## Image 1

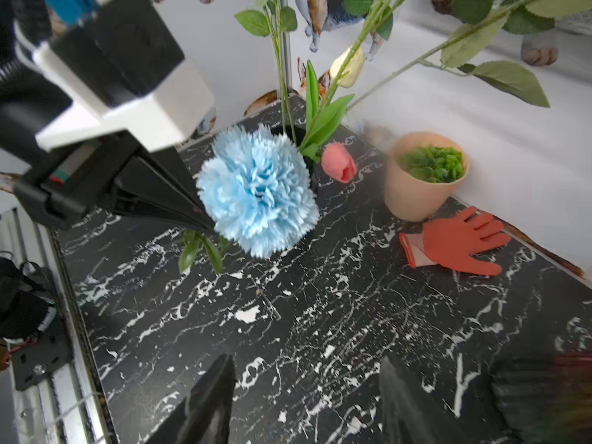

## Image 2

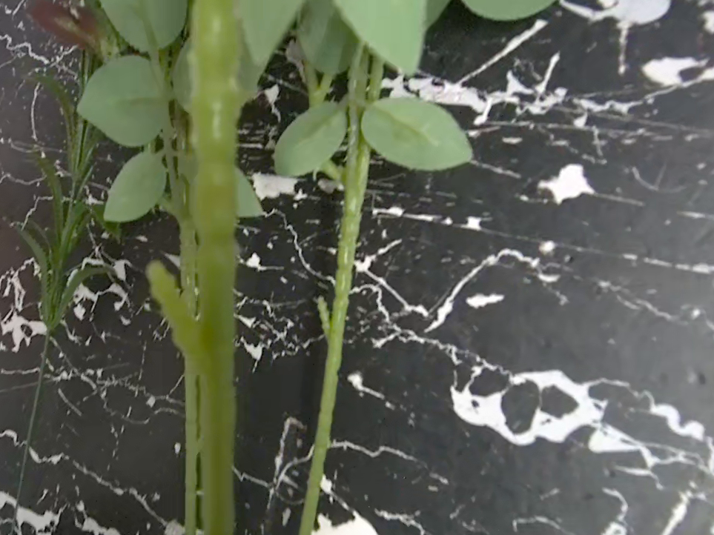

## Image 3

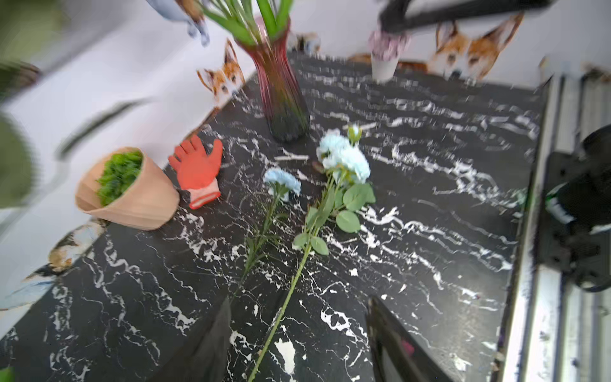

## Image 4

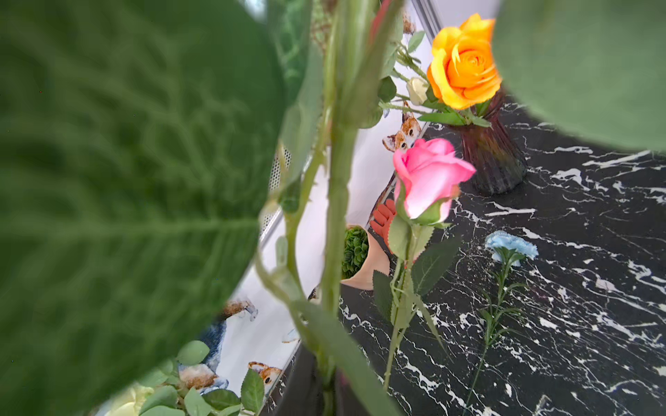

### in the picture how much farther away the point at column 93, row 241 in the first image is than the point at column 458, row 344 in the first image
Roughly 0.153 m

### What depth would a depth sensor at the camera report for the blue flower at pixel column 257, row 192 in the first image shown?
Roughly 0.124 m

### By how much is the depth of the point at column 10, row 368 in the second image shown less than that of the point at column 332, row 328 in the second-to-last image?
0.071 m

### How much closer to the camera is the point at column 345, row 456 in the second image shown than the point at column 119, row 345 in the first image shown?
0.212 m

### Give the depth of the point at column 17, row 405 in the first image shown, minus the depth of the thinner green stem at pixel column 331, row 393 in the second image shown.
0.192 m

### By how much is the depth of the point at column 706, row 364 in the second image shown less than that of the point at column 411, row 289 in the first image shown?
0.247 m

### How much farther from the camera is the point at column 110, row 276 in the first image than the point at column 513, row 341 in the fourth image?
0.107 m

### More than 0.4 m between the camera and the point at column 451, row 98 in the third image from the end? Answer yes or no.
No

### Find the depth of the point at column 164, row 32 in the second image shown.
Roughly 0.159 m

